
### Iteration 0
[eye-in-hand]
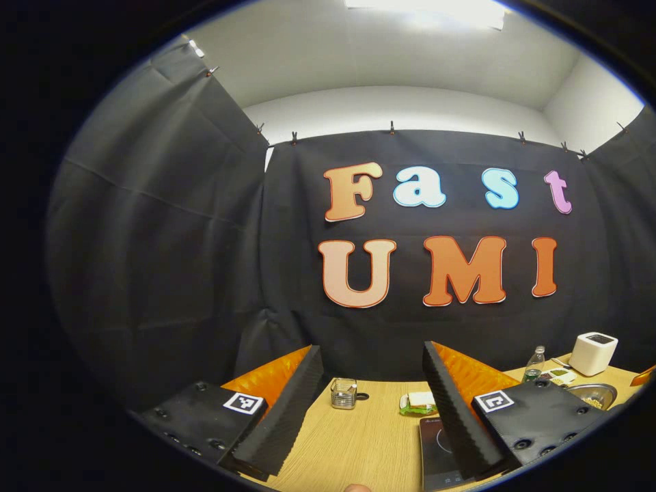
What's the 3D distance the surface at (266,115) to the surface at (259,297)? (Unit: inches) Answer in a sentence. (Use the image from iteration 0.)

distance from the surface at (266,115) to the surface at (259,297) is roughly 122.2 inches


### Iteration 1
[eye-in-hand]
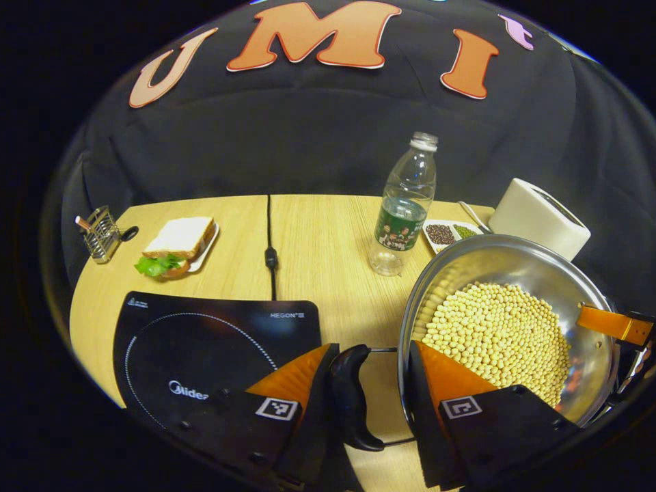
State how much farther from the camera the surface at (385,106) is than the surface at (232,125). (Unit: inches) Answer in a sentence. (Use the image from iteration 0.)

The distance from the camera to the surface at (385,106) exceeds that to the surface at (232,125) by 55.4 inches.

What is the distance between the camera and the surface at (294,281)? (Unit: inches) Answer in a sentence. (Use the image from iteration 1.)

The camera sees the surface at (294,281) at a depth of 11.3 inches.


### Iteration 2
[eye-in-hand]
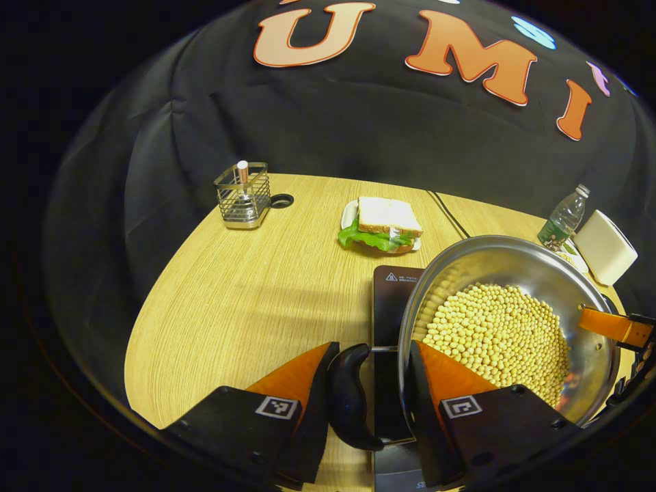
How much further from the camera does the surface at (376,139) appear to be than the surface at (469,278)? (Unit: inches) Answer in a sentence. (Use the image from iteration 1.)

The additional distance from the camera to the surface at (376,139), beyond the surface at (469,278), is 11.3 inches.

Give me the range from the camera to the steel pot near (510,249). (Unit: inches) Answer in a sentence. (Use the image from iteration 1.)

Looking through the camera, the steel pot near (510,249) is about 6.9 inches away.

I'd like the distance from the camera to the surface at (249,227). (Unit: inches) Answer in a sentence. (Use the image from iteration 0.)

Measured from the camera, the surface at (249,227) is 35.9 inches away.

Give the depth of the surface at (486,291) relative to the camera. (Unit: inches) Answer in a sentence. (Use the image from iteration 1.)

The range from the camera to the surface at (486,291) is 7.3 inches.

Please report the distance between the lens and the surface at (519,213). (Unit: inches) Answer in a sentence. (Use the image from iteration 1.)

The camera is separated from the surface at (519,213) by 11.9 inches.

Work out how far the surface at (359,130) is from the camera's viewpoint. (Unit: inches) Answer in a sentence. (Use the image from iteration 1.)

The range from the camera to the surface at (359,130) is 18.0 inches.

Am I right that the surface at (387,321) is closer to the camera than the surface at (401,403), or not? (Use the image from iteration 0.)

no

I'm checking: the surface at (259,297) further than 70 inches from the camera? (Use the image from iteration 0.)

no

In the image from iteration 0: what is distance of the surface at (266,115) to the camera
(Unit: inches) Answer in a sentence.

The distance from the camera to the surface at (266,115) comes out to 104.9 inches.

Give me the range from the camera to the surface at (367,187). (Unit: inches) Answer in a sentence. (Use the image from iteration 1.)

Seen from the camera, the surface at (367,187) lies at a depth of 22.6 inches.

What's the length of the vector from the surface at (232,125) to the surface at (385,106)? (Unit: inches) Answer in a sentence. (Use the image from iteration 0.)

The estimated distance from the surface at (385,106) to the surface at (232,125) is 89.1 inches.

